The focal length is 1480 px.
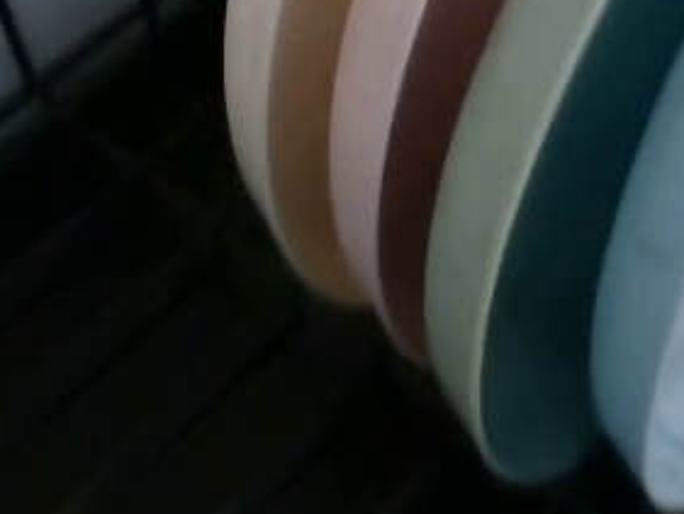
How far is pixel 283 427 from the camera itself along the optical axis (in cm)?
41.0

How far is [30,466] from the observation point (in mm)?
408

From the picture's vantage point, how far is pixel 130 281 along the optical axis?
43.8 centimetres

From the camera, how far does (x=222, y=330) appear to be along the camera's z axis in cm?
42.9

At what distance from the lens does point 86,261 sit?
0.445m

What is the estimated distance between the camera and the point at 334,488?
0.394 meters

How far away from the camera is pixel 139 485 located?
0.401 metres

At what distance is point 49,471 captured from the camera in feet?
1.333
